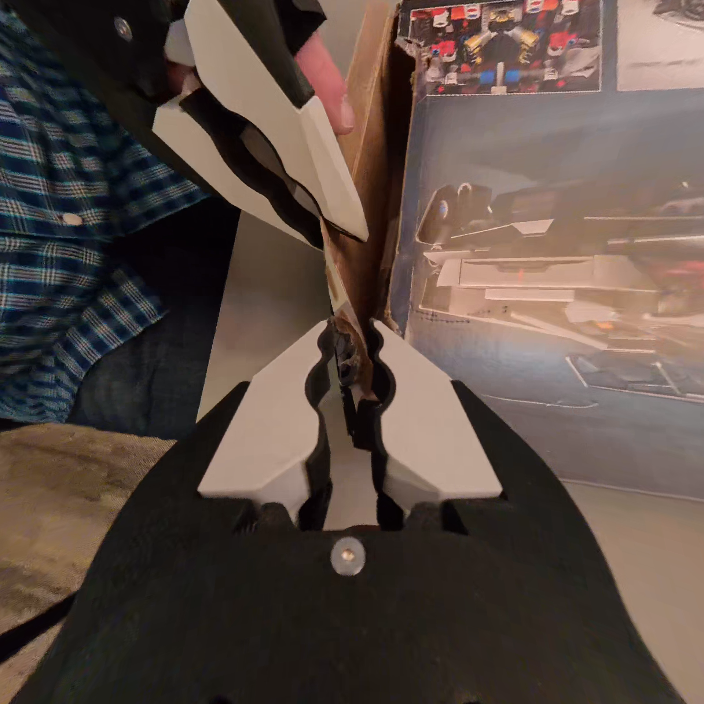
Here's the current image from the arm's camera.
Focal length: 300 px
- depth from camera for the box near (533,266)
Roughly is fine.
- 0.14 meters
- depth from camera for pixel (400,9)
Roughly is fine.
- 0.17 meters
- depth from camera for pixel (280,315)
Roughly is fine.
- 0.24 meters
- depth from camera for pixel (420,431)
Roughly is fine.
- 0.08 meters
- depth from camera for pixel (396,367)
Roughly is fine.
- 0.10 meters
- depth from camera for pixel (30,77)
Roughly is fine.
- 0.22 meters
